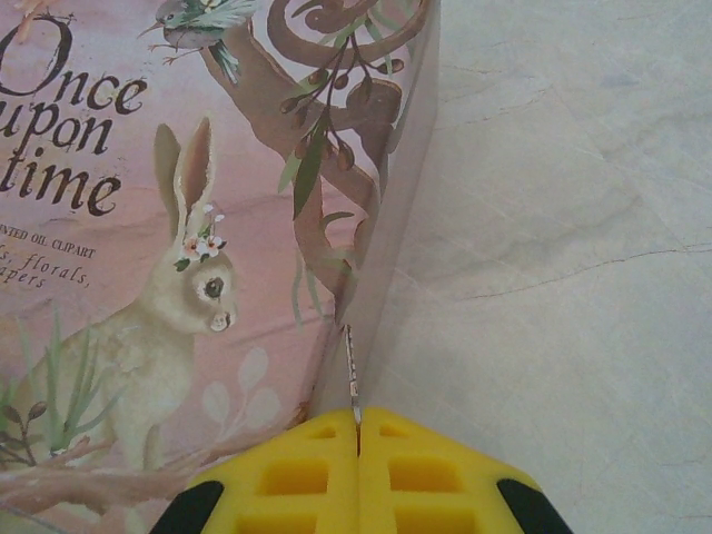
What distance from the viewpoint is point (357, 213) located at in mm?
108

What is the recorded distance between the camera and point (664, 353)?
0.155m

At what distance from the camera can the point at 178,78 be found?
0.118m

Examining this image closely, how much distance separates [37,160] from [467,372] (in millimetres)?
155

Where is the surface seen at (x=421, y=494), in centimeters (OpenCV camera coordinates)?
(1.0, 3.2, 6.1)

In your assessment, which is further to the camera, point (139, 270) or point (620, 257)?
point (620, 257)

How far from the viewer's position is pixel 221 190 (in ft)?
0.347

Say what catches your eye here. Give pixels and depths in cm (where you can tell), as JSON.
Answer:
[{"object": "key", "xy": [354, 368]}, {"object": "desk", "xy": [556, 223], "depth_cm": 17.3}]

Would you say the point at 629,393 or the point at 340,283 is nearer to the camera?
the point at 340,283

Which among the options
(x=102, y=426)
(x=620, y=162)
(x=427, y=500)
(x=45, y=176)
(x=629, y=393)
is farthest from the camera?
(x=620, y=162)

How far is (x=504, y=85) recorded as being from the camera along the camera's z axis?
0.627 ft

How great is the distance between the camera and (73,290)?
108mm

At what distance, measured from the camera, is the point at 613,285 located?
16.4 cm

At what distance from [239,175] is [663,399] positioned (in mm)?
160

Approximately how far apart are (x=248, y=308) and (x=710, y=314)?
163 mm

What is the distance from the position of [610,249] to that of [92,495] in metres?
0.181

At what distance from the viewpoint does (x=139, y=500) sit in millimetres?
93

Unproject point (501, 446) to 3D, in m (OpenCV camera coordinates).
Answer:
(0.054, 0.064, 0.157)
